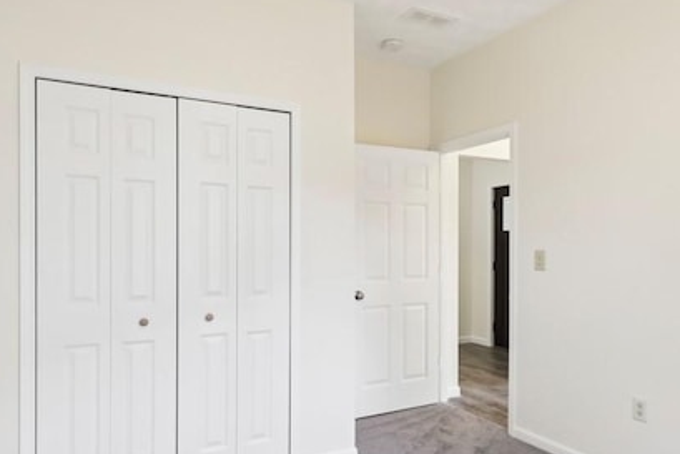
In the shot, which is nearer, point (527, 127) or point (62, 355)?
point (62, 355)

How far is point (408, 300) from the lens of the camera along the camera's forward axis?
12.6ft

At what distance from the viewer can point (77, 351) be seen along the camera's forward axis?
7.62 ft

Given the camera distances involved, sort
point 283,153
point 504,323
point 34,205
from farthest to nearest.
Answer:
point 504,323
point 283,153
point 34,205

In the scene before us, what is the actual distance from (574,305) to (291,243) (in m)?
1.66

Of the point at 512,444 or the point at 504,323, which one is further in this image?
the point at 504,323

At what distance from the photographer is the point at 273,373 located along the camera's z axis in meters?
2.75

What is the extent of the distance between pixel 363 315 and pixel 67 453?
6.54ft

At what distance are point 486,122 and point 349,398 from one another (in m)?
2.08

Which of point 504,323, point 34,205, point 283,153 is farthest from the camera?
point 504,323

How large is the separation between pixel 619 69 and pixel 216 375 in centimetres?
264

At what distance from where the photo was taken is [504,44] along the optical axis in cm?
344

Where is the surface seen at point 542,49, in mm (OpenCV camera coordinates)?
(1252, -1089, 3143)

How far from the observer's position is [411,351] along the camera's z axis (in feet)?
12.6

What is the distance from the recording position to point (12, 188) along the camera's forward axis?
2.23 m

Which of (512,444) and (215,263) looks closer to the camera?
(215,263)

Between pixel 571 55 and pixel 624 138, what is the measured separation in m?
0.63

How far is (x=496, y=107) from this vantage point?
3495mm

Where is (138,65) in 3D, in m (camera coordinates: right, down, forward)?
(-0.94, -0.75, 2.51)

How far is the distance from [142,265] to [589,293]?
236 cm

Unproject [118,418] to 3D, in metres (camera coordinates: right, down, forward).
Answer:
(-1.02, 0.89, 2.38)

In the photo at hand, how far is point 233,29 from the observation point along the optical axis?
274 centimetres

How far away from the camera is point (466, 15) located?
3.19 m
